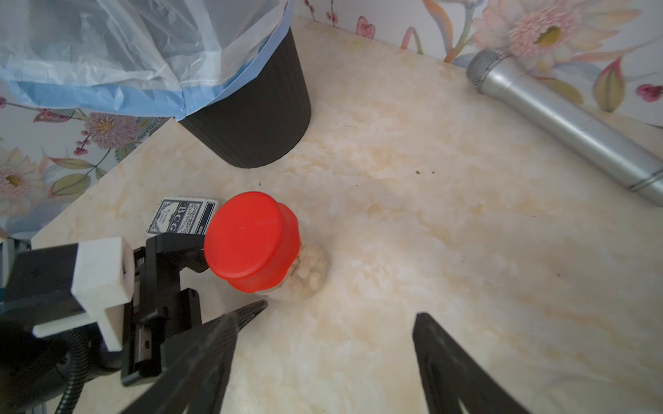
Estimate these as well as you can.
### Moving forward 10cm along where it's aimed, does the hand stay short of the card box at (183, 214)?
Yes.

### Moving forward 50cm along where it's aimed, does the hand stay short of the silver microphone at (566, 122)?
No.

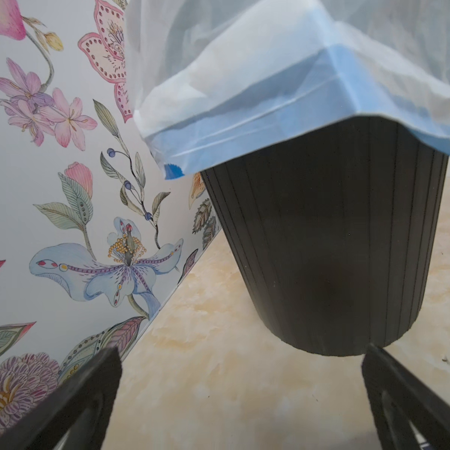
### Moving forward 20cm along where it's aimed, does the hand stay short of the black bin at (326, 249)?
No.

